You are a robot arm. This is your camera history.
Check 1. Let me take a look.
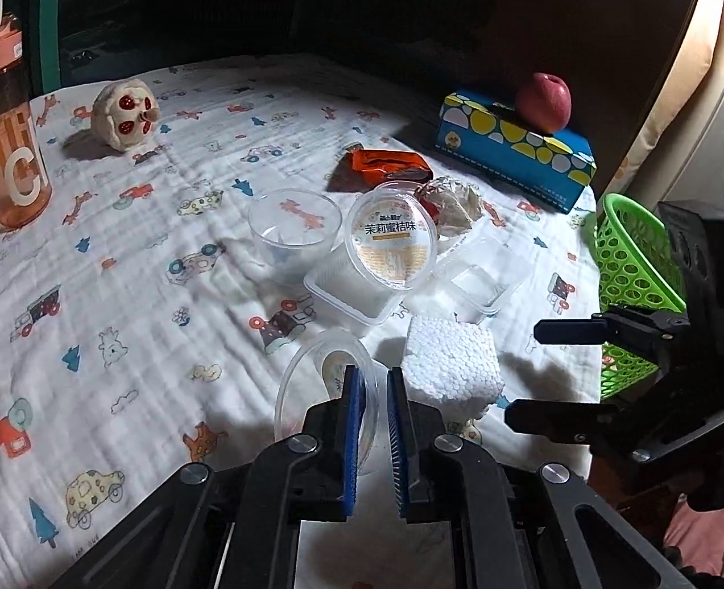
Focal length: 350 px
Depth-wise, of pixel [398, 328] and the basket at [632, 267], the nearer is pixel [398, 328].
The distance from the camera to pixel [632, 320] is 19 centimeters.
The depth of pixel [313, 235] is 29 centimeters.
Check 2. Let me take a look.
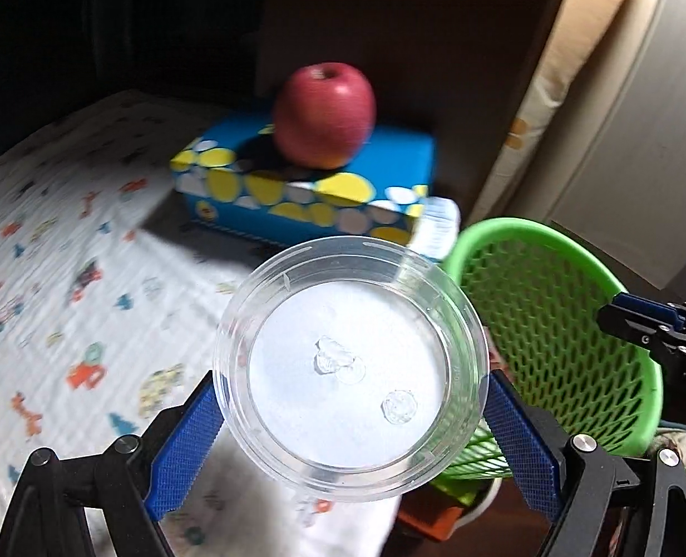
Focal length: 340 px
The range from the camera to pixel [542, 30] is 23 centimeters.
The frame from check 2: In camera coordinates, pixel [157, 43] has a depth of 49 centimeters.
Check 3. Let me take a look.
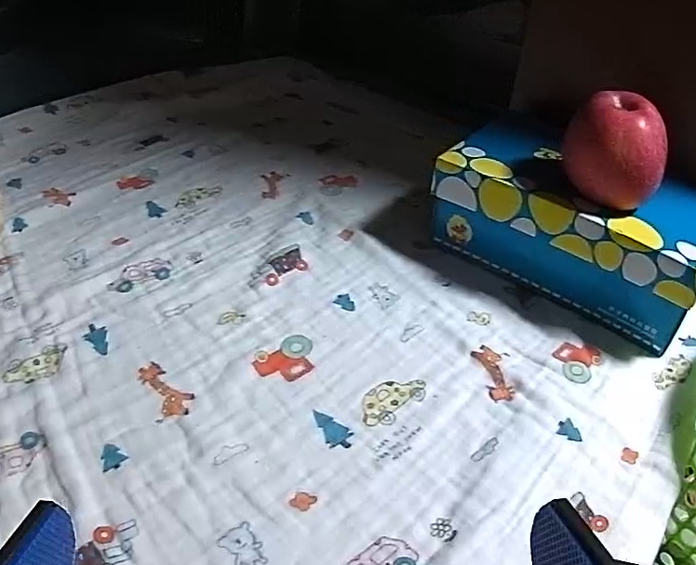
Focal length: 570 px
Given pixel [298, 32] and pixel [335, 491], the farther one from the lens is pixel [298, 32].
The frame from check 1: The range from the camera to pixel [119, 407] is 16 centimeters.
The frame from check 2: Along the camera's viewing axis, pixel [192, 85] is 54 centimeters out.
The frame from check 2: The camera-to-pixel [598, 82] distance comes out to 43 centimeters.
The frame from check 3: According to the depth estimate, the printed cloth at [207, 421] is 33 centimeters from the camera.
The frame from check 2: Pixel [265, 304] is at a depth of 13 centimeters.
